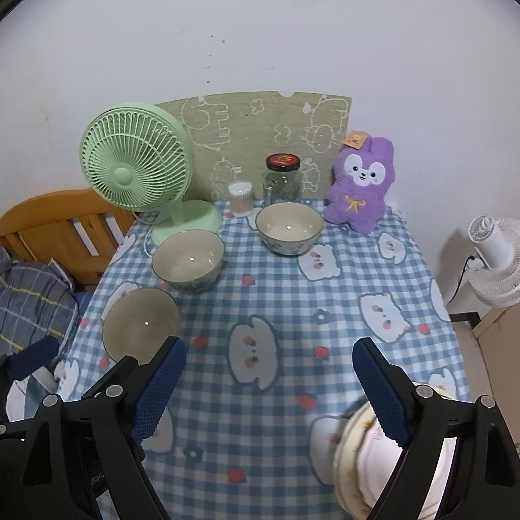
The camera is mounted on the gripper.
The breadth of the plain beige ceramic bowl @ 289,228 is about 12.0cm.
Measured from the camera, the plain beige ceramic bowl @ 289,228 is 49.0cm away.
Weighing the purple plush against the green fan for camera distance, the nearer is the green fan.
